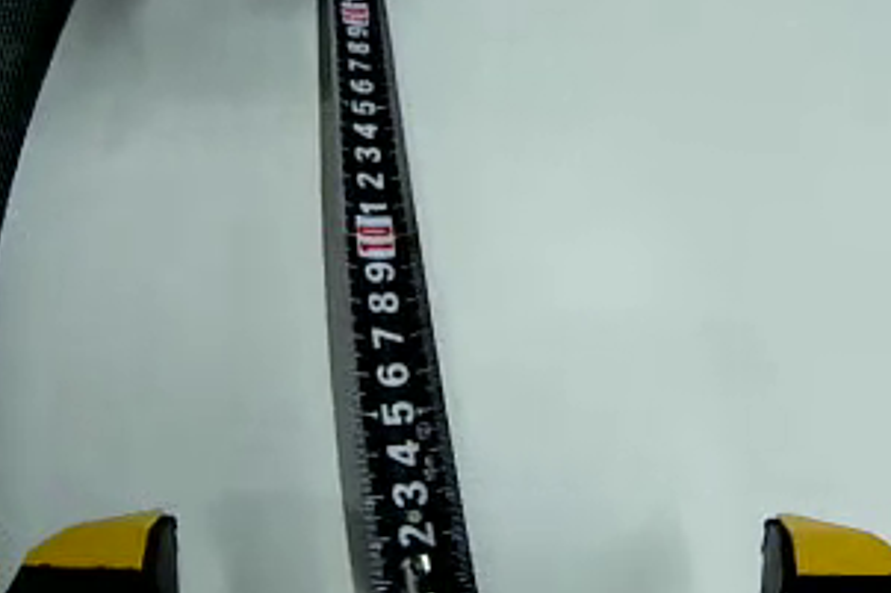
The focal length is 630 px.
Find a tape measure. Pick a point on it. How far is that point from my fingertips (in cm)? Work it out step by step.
Where the fingertips would meet: at (488, 502), depth ≈ 12.5 cm
Tape measure: at (387, 387), depth ≈ 14.6 cm
Forward = object depth − fingertip depth = 14.6 − 12.5 = 2.1 cm
Right of the fingertips ≈ -2.4 cm
Down from the fingertips ≈ -2.0 cm
Total distance = √(forward² + right² + down²) = √(2.1² + (-2.4)² + (-2.0)²) = 3.8 cm
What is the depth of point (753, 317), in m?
0.178
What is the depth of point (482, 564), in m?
0.137
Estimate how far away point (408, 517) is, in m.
0.128
